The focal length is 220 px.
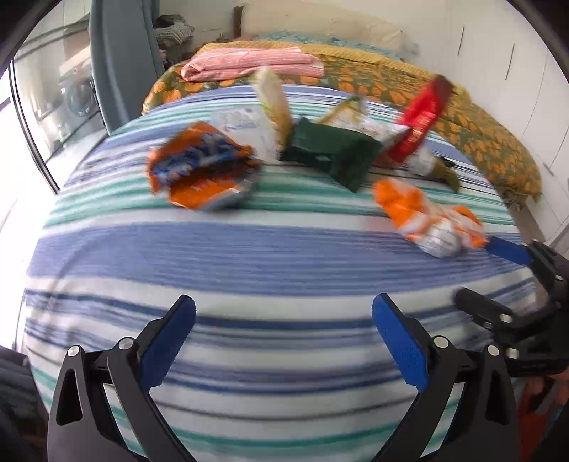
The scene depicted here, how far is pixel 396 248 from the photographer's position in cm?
14.8

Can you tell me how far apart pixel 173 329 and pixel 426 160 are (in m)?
0.257

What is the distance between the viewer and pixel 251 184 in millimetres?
159

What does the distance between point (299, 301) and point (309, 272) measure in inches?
0.79

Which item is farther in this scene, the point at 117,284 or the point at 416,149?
the point at 416,149

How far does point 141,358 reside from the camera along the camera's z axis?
0.056 metres

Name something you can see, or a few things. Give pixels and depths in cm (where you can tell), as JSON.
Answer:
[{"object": "white wall", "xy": [533, 89]}, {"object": "tall red wrapper", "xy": [419, 121], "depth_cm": 15.1}, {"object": "rubber band", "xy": [431, 221]}, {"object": "dark green packet", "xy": [331, 155], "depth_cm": 17.3}, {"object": "striped cloth", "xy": [248, 256], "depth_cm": 13.9}, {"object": "crumpled orange-blue wrapper", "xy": [203, 171], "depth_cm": 16.0}]

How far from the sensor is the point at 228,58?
1.237 feet

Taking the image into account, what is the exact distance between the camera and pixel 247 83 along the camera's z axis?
0.402m

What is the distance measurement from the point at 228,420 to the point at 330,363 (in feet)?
0.207

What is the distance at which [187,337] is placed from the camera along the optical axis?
0.341 ft

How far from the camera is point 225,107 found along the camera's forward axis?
30.1 centimetres

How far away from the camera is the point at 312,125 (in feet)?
0.597

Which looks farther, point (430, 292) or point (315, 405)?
point (430, 292)

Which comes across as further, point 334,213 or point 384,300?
point 334,213

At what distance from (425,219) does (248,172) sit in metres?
0.137

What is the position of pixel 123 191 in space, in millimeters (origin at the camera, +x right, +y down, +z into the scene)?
(-164, -47, 173)

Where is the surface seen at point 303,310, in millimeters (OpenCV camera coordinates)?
(11, 41, 119)
